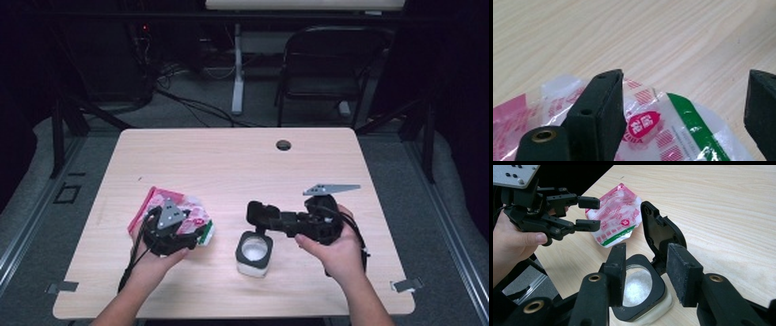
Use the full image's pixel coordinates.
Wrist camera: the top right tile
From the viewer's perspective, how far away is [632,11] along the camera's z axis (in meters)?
0.29

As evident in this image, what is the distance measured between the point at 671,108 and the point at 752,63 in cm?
10.0

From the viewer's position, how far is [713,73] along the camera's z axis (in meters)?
0.23

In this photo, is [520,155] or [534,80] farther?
[534,80]

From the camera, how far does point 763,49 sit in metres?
0.23

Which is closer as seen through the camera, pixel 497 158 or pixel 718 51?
pixel 497 158

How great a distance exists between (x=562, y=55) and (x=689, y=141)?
169 millimetres

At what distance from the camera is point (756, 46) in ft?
0.77

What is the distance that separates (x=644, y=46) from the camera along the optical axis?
26.0cm

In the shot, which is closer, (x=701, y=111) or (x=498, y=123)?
(x=701, y=111)

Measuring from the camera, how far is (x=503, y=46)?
295 mm

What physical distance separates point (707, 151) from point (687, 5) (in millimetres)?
188

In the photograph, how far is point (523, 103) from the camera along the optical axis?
21.7 cm

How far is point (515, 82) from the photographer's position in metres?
0.26

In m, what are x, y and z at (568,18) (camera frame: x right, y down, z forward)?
(-0.071, -0.068, 0.305)

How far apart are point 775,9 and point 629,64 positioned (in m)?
0.16

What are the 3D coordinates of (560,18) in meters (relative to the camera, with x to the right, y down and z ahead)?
(-0.081, -0.068, 0.307)

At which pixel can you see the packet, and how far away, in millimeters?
(654, 150), 158 millimeters
